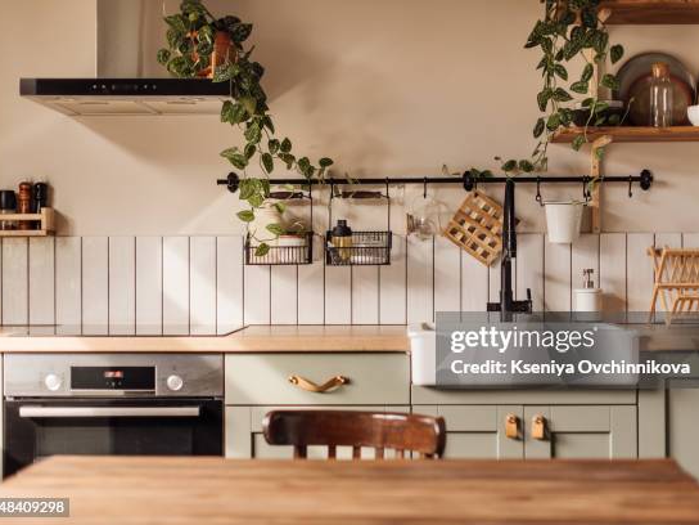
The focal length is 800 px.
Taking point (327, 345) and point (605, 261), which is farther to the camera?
point (605, 261)

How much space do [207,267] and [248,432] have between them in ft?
2.73

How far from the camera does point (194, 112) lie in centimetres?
300

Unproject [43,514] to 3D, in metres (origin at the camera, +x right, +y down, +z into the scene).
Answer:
(-0.40, 0.32, 1.03)

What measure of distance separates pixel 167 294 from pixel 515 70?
1572mm

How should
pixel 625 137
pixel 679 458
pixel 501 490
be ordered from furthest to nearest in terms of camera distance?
pixel 625 137 → pixel 679 458 → pixel 501 490

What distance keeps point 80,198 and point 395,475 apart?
2.23 metres

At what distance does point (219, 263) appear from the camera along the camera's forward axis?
304 centimetres

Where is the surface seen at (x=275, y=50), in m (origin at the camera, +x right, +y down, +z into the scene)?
(-0.28, -0.81, 3.04)

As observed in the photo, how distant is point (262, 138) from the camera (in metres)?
3.04

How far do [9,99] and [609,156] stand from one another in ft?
7.57

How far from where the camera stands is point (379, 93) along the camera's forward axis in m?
3.03

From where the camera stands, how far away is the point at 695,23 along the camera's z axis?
2971mm

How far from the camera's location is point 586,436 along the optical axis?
235 centimetres

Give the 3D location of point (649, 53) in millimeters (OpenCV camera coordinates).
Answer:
(1132, -788, 2979)

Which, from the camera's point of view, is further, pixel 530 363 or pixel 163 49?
pixel 163 49

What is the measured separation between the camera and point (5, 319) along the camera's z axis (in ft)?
10.0

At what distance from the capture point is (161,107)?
2.88 meters

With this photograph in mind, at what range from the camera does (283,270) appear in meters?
3.03

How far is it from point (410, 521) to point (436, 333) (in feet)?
4.40

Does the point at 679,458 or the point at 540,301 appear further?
the point at 540,301

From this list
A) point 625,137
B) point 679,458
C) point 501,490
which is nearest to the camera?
point 501,490

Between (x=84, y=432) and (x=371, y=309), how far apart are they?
1.12 metres
